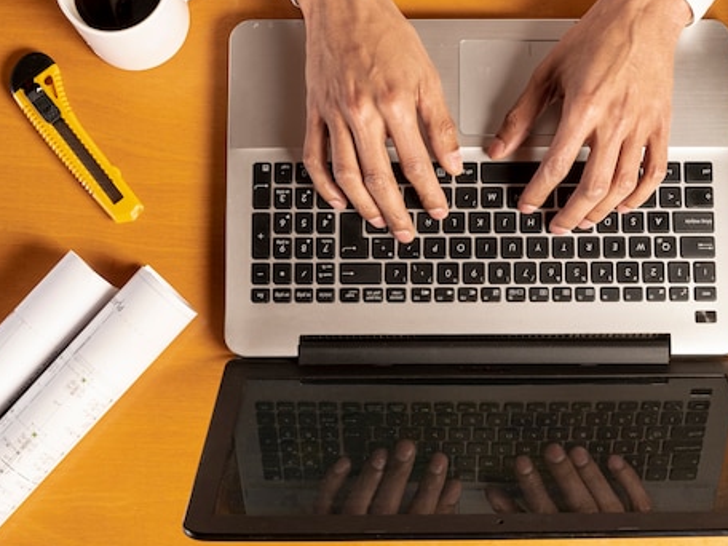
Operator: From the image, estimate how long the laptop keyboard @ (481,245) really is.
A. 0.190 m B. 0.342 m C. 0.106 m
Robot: B
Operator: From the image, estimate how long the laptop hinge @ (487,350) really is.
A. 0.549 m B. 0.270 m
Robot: B
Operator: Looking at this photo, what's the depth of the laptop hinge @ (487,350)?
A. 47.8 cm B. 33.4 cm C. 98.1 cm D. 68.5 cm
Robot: C
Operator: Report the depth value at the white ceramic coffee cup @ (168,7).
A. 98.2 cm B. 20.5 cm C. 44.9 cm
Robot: A
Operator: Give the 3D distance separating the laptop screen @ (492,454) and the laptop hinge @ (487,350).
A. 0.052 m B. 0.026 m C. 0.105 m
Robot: C
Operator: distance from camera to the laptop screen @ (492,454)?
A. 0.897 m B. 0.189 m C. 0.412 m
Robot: A
